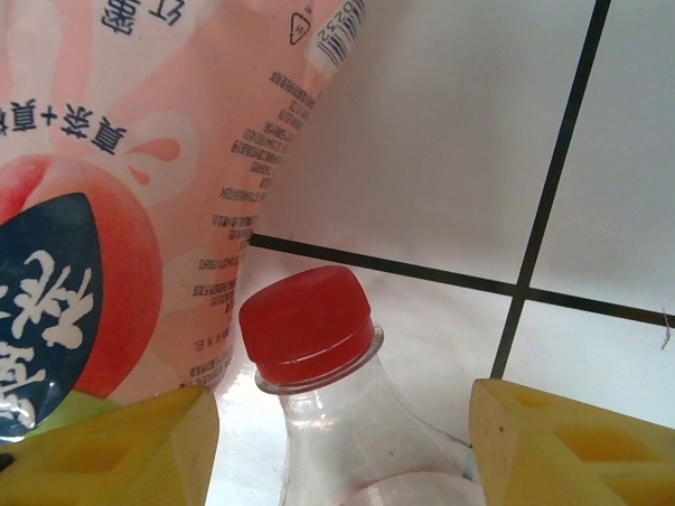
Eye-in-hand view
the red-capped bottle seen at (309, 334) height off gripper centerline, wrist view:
13 mm up
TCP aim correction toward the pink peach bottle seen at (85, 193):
43 mm to the left, then 47 mm up
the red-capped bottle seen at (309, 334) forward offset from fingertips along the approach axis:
7 mm
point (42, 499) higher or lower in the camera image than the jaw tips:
lower
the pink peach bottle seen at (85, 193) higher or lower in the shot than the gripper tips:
higher
